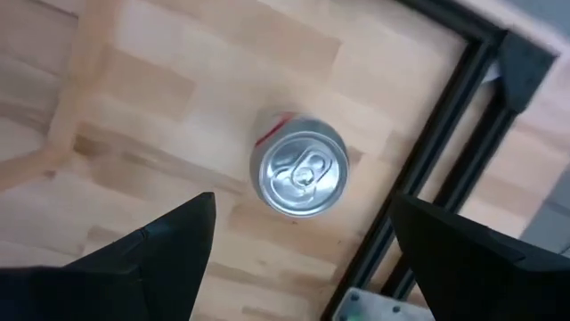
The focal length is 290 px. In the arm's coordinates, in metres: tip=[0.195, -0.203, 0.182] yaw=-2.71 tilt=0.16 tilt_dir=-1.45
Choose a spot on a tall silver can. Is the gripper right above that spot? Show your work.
Tall silver can: pixel (299, 156)
Where the gripper would land: (294, 165)
Error right in the image ~ 0.003 m
Error up in the image ~ 0.005 m
Image right, in the arm's axes = (cos(yaw), sin(yaw)) = (cos(-2.71), sin(-2.71)) = (-0.908, -0.418)
Image up, in the arm's axes = (-sin(yaw), cos(yaw)) = (0.418, -0.908)
Move = error right * image right + error up * image up = 0.003 * (-0.908, -0.418) + 0.005 * (0.418, -0.908) = (-0.001, -0.006) m
Target = tip + move = (0.195, -0.203) + (-0.001, -0.006) = (0.194, -0.209) m
Distance to move = sqrt((-0.001)**2 + (-0.006)**2) = 0.006 m
Lined up (within 0.02 m)? 0.006 < 0.02, so yes
